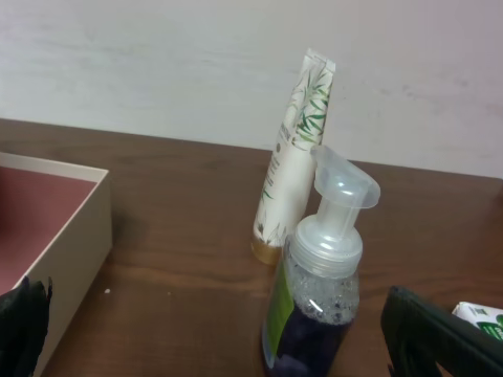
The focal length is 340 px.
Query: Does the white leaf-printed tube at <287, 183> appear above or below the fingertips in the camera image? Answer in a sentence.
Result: The white leaf-printed tube at <287, 183> appears above the fingertips in the camera image.
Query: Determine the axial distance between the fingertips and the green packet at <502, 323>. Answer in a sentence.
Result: Counting only the direction the gripper points, the green packet at <502, 323> is ahead of the jaw tips by 0.141 m.
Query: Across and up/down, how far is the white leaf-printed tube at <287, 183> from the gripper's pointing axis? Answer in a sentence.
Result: Aligning the claw with the white leaf-printed tube at <287, 183> in the tool frame takes 0.065 m right and 0.054 m down.
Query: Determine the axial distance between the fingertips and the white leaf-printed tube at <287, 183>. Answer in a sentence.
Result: Counting only the direction the gripper points, the white leaf-printed tube at <287, 183> is ahead of the jaw tips by 0.210 m.
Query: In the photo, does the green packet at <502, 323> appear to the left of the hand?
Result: no
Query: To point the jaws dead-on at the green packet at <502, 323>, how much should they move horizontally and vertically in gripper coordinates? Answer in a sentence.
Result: Aligning the claw with the green packet at <502, 323> in gripper coordinates takes 0.242 m right and 0.151 m down.
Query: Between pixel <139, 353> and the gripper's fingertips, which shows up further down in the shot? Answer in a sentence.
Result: In the shot, pixel <139, 353> appears further down.
